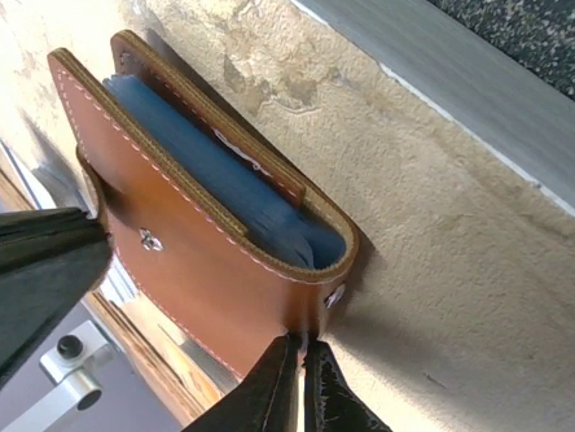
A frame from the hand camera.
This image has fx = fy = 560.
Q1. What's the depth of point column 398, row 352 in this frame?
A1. Point column 398, row 352 sits about 12.6 cm away.

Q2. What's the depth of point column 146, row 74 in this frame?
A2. Point column 146, row 74 sits about 13.3 cm away.

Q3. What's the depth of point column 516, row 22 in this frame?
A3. Point column 516, row 22 sits about 7.9 cm away.

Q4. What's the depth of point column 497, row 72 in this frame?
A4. Point column 497, row 72 sits about 8.0 cm away.

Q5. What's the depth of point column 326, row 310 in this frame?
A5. Point column 326, row 310 sits about 12.4 cm away.

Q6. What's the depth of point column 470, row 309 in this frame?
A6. Point column 470, row 309 sits about 9.5 cm away.

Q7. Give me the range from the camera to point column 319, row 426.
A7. Estimated at 8.4 cm.

